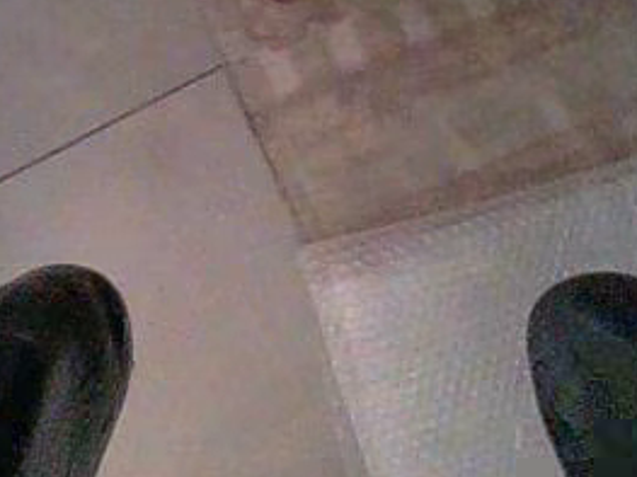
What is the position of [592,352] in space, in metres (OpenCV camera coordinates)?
(0.025, 0.011, 0.093)

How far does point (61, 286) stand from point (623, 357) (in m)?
0.051

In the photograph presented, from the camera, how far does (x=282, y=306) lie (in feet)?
2.196

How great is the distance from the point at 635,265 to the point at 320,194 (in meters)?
0.239

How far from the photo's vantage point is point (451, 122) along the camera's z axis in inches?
27.70

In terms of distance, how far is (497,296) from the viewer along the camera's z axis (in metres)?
0.702

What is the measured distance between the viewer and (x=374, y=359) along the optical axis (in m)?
0.681

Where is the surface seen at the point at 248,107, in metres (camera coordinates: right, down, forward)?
(-0.050, -0.090, 0.671)

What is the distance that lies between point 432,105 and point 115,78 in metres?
0.225

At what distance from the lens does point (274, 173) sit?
26.48 inches

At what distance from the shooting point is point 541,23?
0.725 meters

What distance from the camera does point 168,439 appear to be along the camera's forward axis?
64.9 centimetres

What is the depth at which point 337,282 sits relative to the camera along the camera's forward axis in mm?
678

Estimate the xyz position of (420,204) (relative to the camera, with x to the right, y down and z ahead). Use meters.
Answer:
(0.070, -0.024, 0.695)

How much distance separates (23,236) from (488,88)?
1.130 feet

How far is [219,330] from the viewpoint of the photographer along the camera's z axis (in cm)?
65.9

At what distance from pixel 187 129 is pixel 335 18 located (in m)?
0.133

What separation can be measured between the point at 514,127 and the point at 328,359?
0.709 ft
